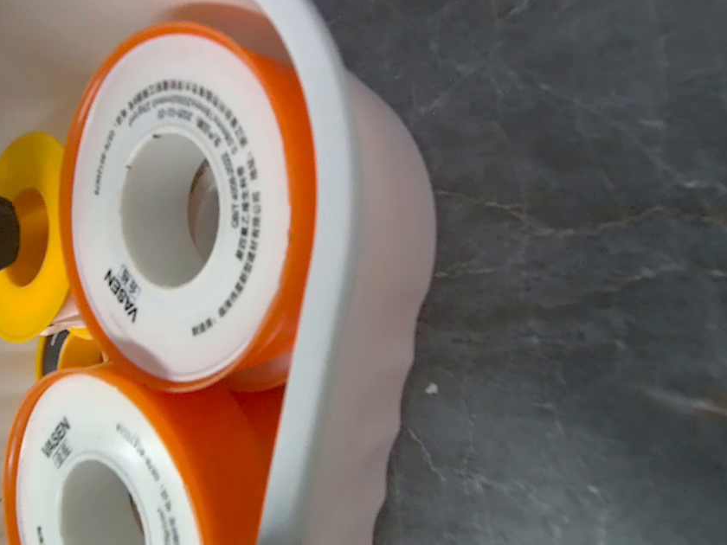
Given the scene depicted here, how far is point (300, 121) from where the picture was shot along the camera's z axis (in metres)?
0.104

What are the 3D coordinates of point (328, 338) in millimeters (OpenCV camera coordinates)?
(-6, 9, 85)

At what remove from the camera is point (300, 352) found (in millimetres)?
87

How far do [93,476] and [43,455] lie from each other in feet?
0.052

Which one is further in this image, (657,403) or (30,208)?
(30,208)

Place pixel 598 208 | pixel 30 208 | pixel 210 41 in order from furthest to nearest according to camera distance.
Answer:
pixel 30 208 > pixel 598 208 > pixel 210 41

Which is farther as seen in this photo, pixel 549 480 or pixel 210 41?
pixel 549 480

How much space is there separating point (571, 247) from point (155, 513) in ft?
0.334

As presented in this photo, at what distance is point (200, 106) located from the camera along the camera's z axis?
112mm

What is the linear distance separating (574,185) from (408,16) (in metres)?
0.057

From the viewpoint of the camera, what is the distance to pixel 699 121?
122 mm

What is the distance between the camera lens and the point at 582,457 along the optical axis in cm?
13.1

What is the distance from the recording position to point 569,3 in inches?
5.23

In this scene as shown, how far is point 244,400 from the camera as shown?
0.133m

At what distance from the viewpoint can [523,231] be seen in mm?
137

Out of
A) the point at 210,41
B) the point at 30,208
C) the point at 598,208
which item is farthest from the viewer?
the point at 30,208

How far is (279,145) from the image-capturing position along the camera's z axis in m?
0.103

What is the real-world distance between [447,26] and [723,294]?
0.257 ft

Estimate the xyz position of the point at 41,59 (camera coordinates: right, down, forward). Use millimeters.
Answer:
(-96, -60, 158)

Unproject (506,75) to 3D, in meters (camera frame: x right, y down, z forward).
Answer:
(0.031, -0.042, 0.139)

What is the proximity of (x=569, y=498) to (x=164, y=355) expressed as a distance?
3.50 inches

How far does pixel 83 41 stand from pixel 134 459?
0.105m

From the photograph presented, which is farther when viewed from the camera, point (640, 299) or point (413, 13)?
point (413, 13)
